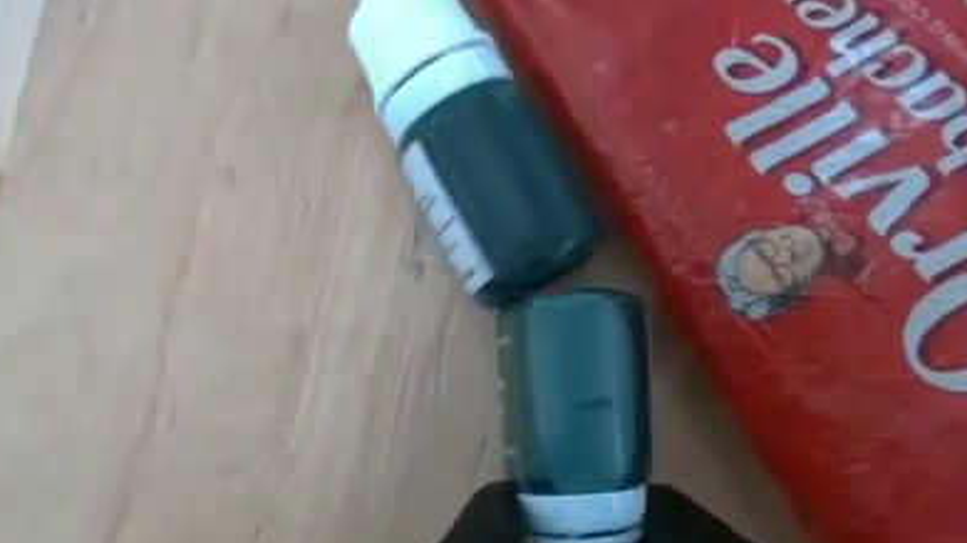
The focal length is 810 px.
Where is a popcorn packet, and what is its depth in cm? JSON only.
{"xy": [926, 120], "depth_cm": 9.4}
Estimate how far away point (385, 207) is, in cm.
10.8
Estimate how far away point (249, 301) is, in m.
0.107
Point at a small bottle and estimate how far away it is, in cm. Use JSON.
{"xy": [489, 169], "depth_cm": 9.2}
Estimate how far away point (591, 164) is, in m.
0.099
